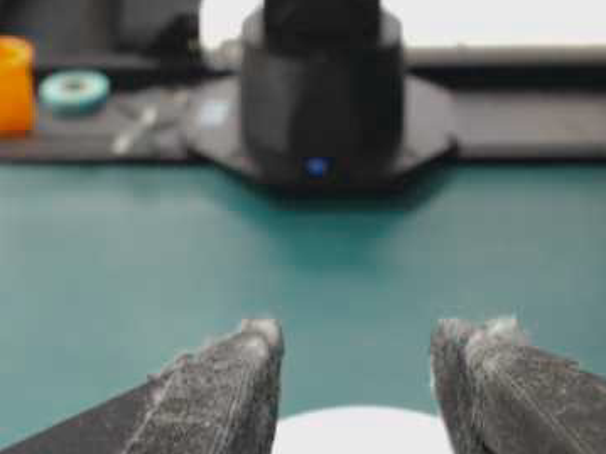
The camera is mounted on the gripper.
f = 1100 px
**Question:** distance camera the spot at pixel column 579, row 309
A: 313 mm B: 620 mm
**Answer:** B

**Question:** Find the difference in distance from the camera, the tape roll at column 73, row 91 versus the spot at pixel column 139, row 232.
A: 120 mm B: 58 mm
**Answer:** A

**Question:** Need depth of the spot at pixel column 434, row 252 from the camera.
A: 1134 mm B: 665 mm
**Answer:** B

**Question:** Which is farther from the spot the photo was taken from, the spot at pixel column 535, row 181 or the spot at pixel column 530, row 22?
A: the spot at pixel column 535, row 181 B: the spot at pixel column 530, row 22
**Answer:** B

**Question:** If I drew a straight line from the tape roll at column 73, row 91 to the spot at pixel column 139, row 232, how long would it be?
A: 774 mm B: 169 mm C: 1654 mm D: 362 mm
**Answer:** B

**Question:** What is the direct line distance between the spot at pixel column 530, row 22 and the spot at pixel column 434, row 252?
A: 308 mm B: 215 mm C: 150 mm D: 441 mm
**Answer:** D

**Question:** I'd like the distance from the camera to the spot at pixel column 539, row 107.
A: 552 mm B: 1196 mm C: 812 mm
**Answer:** C

**Question:** What's the z-distance of the spot at pixel column 596, row 186 from the camera?
A: 491 mm B: 733 mm C: 220 mm D: 329 mm
**Answer:** B

